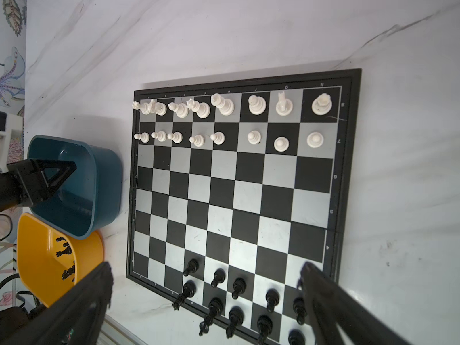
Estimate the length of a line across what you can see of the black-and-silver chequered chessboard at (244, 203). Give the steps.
Actual span ≈ 31.5 cm
Endpoints: (130, 198), (346, 208)
Span in the image = sqrt((346 - 130)^2 + (208 - 198)^2) = 216 px
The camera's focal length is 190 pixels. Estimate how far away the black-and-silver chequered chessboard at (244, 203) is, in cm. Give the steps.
Depth = focal length * actual span / span in the image = 190 * 31.5 / 216 = 27.7 cm
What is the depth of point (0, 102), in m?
0.569
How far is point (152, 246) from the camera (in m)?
0.326
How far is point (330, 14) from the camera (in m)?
0.221
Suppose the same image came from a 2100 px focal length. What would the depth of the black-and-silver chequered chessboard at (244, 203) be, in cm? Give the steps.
Depth = focal length * actual span / span in the image = 2100 * 31.5 / 216 = 306.2 cm
